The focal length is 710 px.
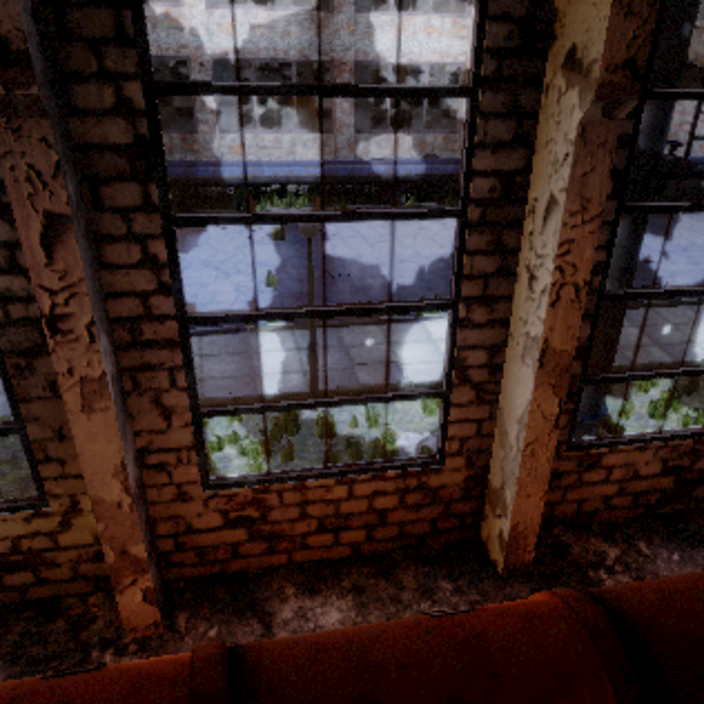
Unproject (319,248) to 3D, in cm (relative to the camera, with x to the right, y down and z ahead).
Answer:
(-84, -279, 2138)

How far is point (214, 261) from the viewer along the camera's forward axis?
2021 cm

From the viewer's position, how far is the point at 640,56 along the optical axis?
19.4 ft

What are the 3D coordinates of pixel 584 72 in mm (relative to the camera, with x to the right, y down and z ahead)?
(1924, -2217, 6130)

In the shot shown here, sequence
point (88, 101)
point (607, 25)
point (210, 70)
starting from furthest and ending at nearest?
point (210, 70), point (88, 101), point (607, 25)

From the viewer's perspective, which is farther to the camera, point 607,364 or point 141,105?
point 607,364

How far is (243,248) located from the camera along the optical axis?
21.2 meters

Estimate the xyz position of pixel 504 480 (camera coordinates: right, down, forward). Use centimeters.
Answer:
(184, 156, 829)

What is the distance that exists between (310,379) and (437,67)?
42348mm

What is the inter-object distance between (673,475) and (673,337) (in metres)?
7.79

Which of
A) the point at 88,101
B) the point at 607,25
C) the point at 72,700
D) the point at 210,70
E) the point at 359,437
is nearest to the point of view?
the point at 72,700

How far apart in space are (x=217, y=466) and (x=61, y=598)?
11.9 feet

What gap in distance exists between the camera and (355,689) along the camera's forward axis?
15.7ft

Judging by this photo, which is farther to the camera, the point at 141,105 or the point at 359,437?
the point at 359,437

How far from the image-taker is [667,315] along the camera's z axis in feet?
57.3

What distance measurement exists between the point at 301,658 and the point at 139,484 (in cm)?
322

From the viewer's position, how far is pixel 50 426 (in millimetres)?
7471

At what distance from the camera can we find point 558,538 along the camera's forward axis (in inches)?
364

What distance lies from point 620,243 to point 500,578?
4.41 m

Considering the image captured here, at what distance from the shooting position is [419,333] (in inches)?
644

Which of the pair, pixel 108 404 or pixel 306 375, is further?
pixel 306 375

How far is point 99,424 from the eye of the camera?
21.9 feet

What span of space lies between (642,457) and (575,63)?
517cm
